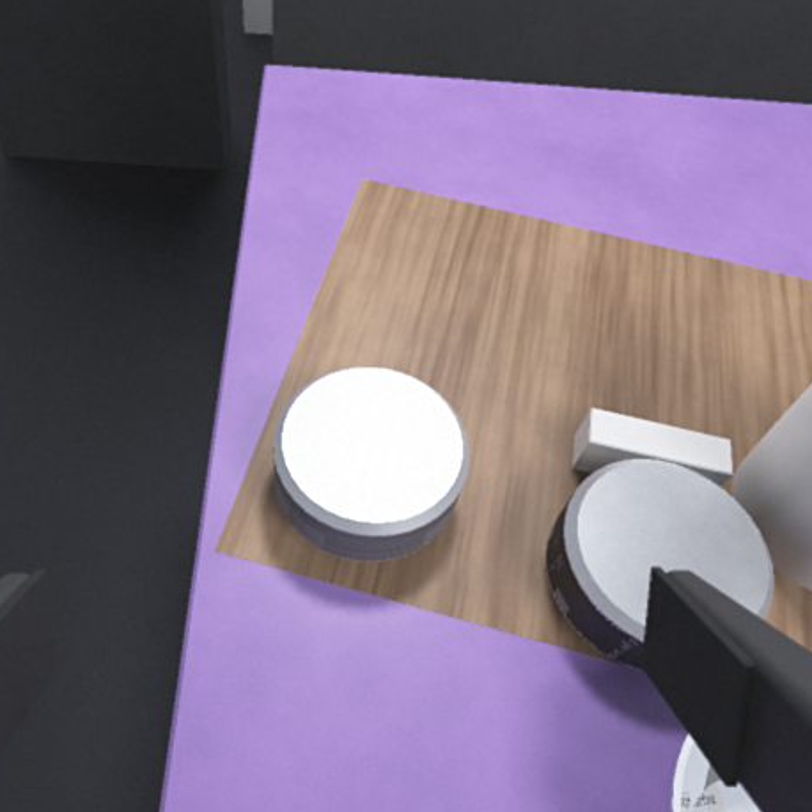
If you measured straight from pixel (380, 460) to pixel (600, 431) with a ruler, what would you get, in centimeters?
roughly 10.6cm
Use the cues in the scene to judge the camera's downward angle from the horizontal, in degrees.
roughly 55 deg
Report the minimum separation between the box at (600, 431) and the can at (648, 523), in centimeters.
roughly 0.5cm
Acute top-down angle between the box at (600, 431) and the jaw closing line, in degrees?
roughly 14 deg
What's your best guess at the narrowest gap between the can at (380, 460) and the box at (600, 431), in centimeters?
roughly 5.8cm
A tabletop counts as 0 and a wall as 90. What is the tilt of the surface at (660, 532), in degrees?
roughly 0 deg
